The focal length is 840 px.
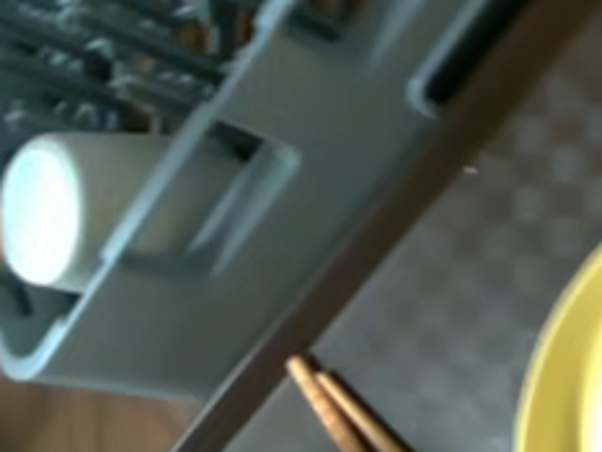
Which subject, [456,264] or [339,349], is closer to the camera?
[456,264]

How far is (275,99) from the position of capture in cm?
26.9

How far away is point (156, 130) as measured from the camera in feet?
1.406

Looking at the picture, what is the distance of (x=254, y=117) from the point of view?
0.271 metres

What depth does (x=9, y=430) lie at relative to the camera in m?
0.482

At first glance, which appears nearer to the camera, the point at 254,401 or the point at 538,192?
the point at 538,192

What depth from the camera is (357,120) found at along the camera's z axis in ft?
0.959

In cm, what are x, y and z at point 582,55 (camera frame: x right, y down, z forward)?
(9.6, -5.8, 28.9)

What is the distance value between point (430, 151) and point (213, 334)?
0.112 m

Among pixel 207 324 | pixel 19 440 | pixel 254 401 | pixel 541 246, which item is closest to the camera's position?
pixel 541 246

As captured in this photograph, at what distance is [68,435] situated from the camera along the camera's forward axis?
0.445 meters

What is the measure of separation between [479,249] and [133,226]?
0.400 feet

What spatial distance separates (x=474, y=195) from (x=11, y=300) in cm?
19.5

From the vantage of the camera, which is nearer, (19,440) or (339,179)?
(339,179)

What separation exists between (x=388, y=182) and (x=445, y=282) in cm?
4.3

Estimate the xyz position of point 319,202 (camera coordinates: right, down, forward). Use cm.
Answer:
(0.7, -0.9, 31.1)

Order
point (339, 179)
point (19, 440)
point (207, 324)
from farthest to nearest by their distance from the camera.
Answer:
point (19, 440) > point (207, 324) > point (339, 179)

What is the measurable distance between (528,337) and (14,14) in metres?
0.349

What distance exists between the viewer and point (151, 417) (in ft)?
1.321

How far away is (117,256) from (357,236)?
93mm

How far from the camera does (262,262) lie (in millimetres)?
319

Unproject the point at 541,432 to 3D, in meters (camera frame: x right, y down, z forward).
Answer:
(0.073, 0.063, 0.257)

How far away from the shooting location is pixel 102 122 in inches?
17.83
